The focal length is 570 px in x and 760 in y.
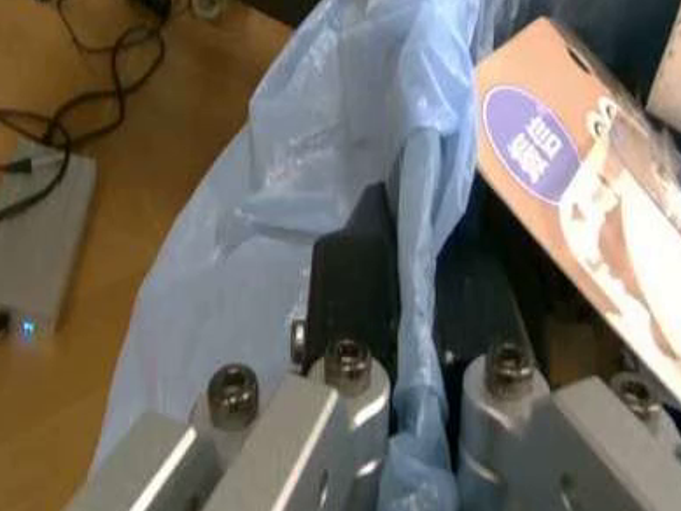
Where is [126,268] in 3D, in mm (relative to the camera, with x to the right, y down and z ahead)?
(-367, 16, 990)

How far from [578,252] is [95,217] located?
1.01 meters

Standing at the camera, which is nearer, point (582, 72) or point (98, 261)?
point (582, 72)

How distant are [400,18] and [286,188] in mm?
47

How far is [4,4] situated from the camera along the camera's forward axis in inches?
45.23

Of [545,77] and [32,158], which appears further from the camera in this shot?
[32,158]

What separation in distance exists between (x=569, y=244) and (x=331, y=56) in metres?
0.07

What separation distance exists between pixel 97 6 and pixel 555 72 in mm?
1296

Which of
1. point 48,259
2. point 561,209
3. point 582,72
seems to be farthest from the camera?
point 48,259

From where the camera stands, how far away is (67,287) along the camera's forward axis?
905mm

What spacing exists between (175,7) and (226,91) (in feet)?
0.72

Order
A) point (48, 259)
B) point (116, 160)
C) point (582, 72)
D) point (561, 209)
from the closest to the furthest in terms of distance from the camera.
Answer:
point (561, 209)
point (582, 72)
point (48, 259)
point (116, 160)

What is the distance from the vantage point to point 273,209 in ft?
0.50

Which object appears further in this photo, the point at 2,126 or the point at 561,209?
the point at 2,126

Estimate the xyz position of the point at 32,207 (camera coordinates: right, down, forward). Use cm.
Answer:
(-49.9, -5.9, 92.9)

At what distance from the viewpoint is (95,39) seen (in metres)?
1.19

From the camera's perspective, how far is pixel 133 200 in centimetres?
105.3

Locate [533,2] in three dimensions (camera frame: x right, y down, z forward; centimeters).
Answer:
(5.8, -5.7, 16.6)

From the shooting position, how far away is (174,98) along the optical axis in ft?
3.92

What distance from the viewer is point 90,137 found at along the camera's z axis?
108.0 cm

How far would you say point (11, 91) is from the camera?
1.06 metres

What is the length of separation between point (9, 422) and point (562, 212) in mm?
887

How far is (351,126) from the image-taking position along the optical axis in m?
0.14
